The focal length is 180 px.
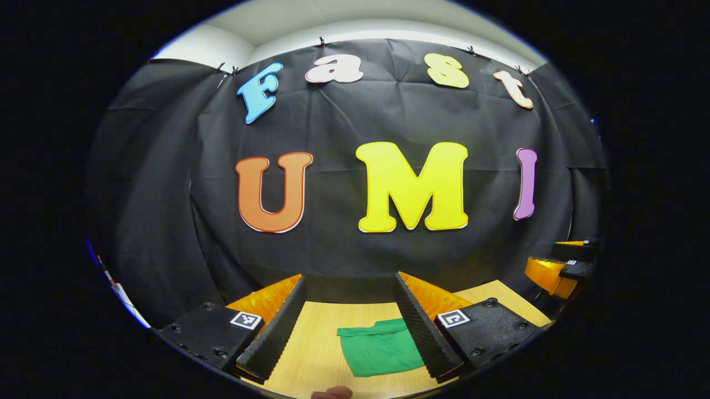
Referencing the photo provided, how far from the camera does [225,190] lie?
0.527 metres

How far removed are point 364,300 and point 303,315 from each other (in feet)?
0.749

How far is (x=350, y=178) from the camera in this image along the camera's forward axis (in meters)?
0.511

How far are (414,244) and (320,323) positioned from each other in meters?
0.422

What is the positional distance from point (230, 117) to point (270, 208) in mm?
499

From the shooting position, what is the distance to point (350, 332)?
1.297ft

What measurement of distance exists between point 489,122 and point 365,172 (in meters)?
0.511

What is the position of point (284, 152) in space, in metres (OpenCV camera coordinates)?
(-0.230, -0.182, 0.532)

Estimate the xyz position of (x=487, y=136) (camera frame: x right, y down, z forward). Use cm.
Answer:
(45.9, -25.4, 44.0)

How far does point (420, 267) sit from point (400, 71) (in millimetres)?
788

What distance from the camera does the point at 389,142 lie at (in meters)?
0.497

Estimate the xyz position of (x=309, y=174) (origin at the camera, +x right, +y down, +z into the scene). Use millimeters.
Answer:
(-136, -91, 520)

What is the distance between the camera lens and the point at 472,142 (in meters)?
0.452

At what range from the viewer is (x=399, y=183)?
0.493 m

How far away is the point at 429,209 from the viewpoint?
48.7 cm

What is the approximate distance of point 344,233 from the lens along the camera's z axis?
0.521 metres

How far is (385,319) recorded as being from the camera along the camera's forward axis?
1.492 ft

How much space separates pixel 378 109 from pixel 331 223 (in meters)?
0.437
